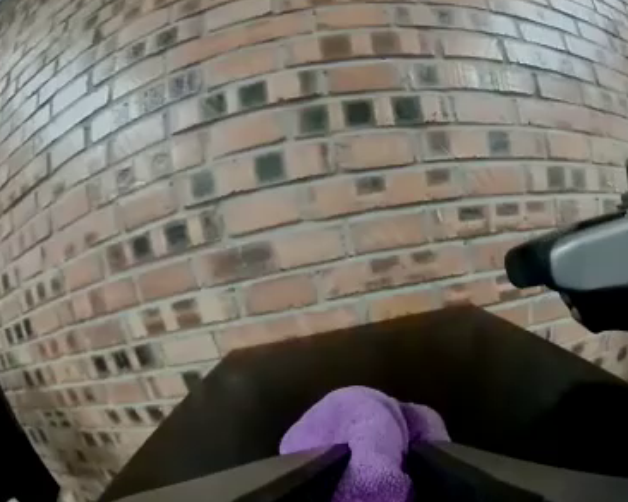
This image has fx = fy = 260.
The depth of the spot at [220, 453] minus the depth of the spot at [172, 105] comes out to -245 mm.
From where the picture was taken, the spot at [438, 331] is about 290 mm away.
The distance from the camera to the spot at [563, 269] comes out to 76 mm.
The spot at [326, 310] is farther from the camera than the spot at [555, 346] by 223 mm.
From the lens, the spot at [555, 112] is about 332 mm away.
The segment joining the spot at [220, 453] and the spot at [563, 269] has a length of 248 mm.
